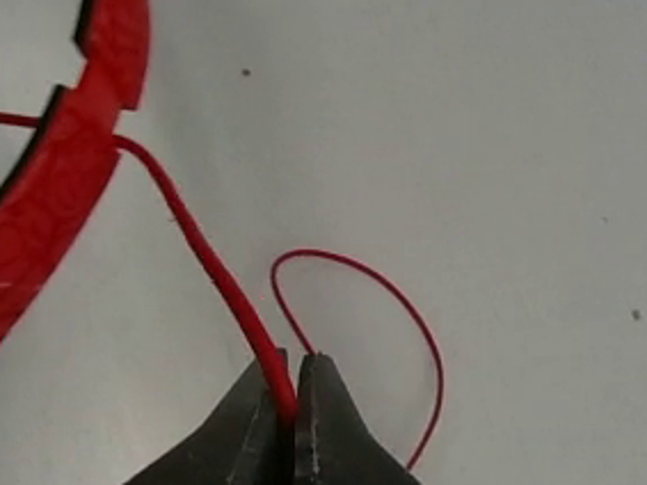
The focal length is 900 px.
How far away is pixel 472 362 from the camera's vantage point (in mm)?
450

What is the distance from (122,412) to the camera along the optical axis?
39.1 cm

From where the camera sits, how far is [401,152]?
0.474m

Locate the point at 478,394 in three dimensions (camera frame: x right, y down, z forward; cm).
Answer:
(7.8, 7.6, 44.6)

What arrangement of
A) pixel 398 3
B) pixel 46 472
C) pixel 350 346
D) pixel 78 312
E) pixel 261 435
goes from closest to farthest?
1. pixel 261 435
2. pixel 46 472
3. pixel 78 312
4. pixel 350 346
5. pixel 398 3

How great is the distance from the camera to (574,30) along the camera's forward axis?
0.536 m

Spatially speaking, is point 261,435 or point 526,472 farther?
point 526,472

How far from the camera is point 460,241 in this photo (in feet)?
1.538

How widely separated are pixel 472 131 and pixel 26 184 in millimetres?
344

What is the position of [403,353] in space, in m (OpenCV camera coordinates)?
(0.039, 0.055, 0.440)

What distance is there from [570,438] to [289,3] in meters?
0.270

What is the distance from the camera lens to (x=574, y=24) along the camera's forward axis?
53.7 centimetres

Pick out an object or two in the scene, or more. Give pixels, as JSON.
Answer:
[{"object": "thin red cable", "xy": [174, 207]}]

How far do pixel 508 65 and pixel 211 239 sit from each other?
0.205 m

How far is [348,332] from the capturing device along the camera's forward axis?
1.425 ft

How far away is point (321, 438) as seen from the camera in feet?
0.341

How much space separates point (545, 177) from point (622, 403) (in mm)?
130

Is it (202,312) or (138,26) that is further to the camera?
(202,312)
